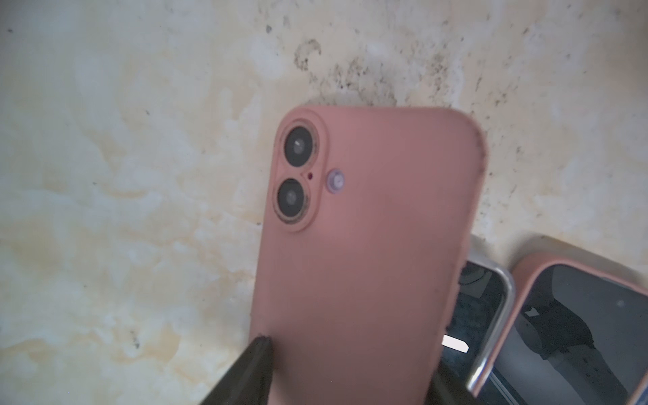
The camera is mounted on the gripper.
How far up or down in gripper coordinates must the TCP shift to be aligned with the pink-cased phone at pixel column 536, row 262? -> up 2.6 centimeters
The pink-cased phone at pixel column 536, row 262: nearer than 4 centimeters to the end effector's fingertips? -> no
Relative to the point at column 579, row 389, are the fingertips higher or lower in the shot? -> higher
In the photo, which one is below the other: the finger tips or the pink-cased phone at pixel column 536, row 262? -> the finger tips
